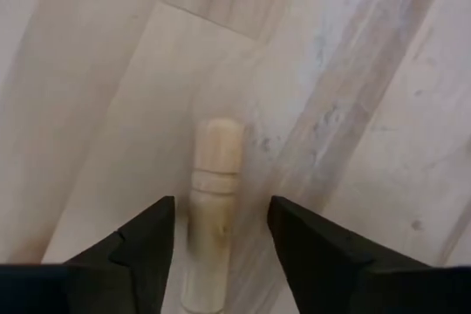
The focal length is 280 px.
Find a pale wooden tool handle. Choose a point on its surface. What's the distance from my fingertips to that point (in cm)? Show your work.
Where the fingertips would meet: pixel (221, 206), depth ≈ 10.9 cm
Pale wooden tool handle: pixel (219, 148), depth ≈ 9.7 cm
Ahead = object depth - fingertip depth = 9.7 - 10.9 = -1.2 cm
Right of the fingertips ≈ -0.2 cm
Down from the fingertips ≈ -2.2 cm
Total distance = sqrt(ahead^2 + right^2 + down^2) = sqrt((-1.2)^2 + (-0.2)^2 + (-2.2)^2) = 2.5 cm
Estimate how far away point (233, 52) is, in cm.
10.4
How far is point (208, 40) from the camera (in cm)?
10.5
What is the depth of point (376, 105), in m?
0.10
